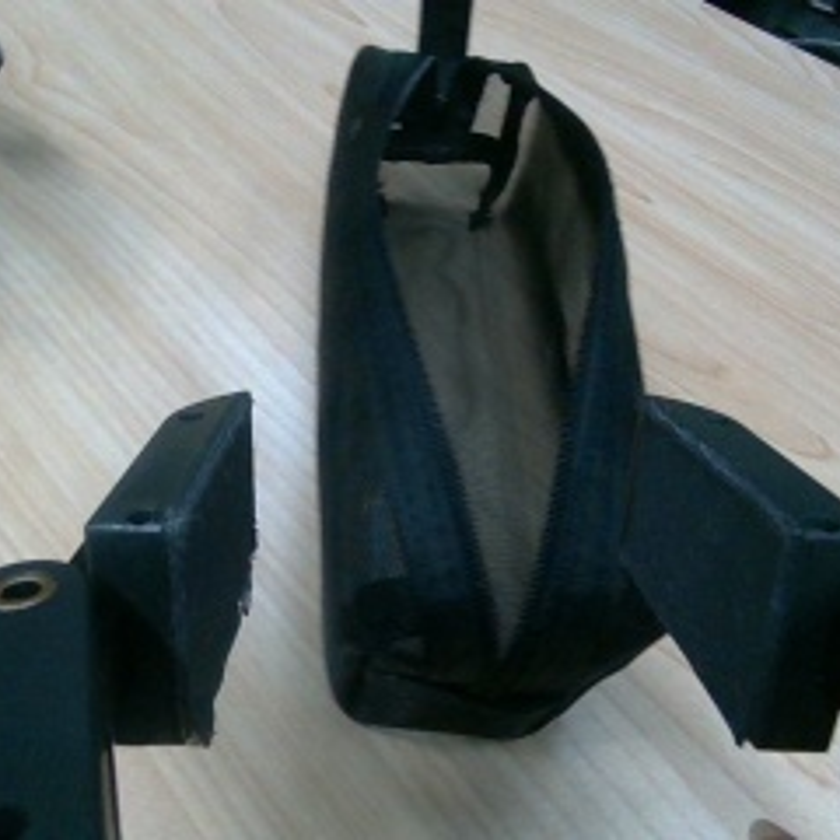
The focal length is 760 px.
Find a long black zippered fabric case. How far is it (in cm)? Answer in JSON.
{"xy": [484, 607], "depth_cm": 13.4}
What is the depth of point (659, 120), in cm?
35.8
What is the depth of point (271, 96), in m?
0.34
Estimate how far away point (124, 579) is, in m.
0.07
